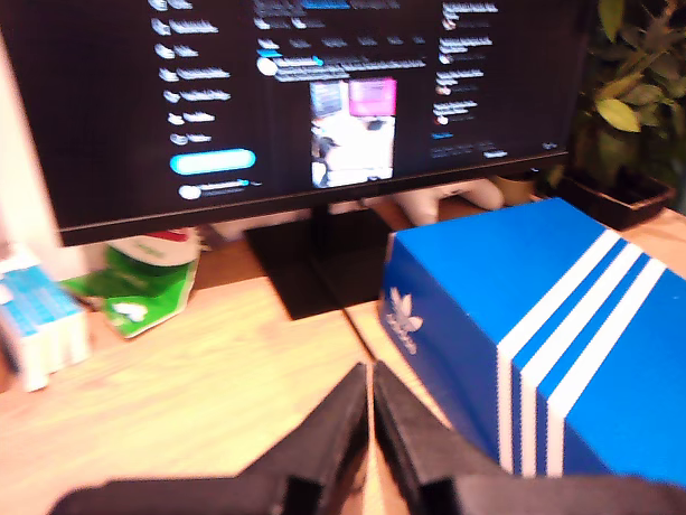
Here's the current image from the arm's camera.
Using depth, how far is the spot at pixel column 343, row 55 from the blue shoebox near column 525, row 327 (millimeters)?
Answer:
275 mm
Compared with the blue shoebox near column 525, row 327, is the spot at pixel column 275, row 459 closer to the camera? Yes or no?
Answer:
yes
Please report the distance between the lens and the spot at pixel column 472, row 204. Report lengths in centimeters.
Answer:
76.0 cm
